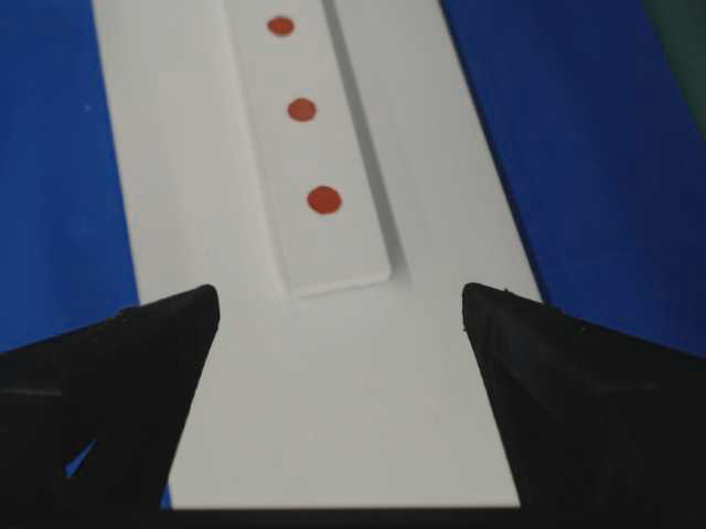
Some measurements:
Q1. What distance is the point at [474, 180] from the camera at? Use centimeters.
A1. Approx. 43.6 cm

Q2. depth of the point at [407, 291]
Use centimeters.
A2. Approx. 41.0 cm

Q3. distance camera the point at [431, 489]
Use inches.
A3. Approx. 14.7 in

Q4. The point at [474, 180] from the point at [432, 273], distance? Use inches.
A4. Approx. 2.7 in

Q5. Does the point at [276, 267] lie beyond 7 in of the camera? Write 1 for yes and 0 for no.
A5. 1

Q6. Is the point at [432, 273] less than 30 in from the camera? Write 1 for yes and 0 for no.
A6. 1

